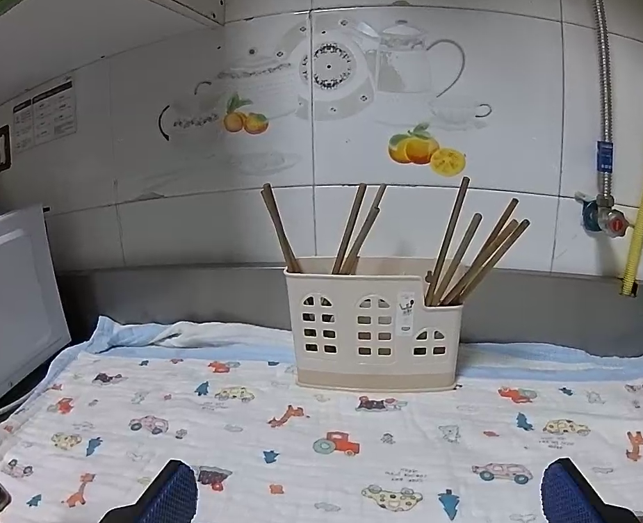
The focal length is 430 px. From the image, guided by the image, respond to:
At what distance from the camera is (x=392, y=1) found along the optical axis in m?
0.484

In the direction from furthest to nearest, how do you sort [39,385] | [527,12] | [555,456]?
[39,385] → [527,12] → [555,456]

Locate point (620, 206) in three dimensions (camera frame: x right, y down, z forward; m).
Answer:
(0.405, -0.096, 0.486)

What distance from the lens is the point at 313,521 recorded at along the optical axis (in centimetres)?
29.3

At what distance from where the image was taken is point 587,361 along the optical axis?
1.639 ft

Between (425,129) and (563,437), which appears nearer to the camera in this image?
(563,437)

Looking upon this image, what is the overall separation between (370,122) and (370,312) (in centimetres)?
25.2

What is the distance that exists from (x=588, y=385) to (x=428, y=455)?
250mm

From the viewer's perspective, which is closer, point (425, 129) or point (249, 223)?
point (425, 129)

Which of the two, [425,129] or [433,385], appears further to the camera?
[425,129]

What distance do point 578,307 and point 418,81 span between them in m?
0.372

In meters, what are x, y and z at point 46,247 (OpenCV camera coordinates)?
(-0.440, -0.043, 0.586)

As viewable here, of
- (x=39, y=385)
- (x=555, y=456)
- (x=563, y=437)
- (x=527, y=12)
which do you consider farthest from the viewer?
(x=39, y=385)

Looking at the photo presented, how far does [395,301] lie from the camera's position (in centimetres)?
43.9

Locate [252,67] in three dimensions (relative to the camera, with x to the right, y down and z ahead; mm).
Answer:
(-98, -270, 542)

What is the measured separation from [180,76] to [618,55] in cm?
60.4

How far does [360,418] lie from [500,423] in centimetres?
15.0

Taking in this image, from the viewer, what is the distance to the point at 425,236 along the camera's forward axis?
0.560m

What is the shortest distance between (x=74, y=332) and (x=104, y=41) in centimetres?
49.9

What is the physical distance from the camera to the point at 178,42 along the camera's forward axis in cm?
54.8

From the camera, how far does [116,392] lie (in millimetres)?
493

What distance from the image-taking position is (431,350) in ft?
1.491

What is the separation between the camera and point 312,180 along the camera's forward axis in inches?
22.47
